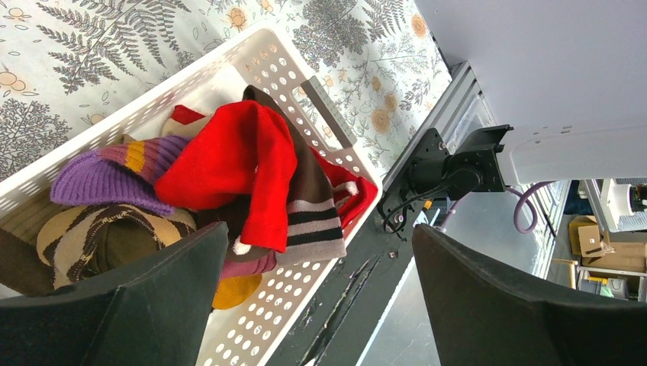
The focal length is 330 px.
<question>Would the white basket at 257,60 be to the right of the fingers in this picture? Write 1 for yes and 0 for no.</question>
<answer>0</answer>
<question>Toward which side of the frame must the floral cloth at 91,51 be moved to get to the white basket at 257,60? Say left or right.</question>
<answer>right</answer>
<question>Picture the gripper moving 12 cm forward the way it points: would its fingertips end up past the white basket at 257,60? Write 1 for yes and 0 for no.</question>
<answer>0</answer>
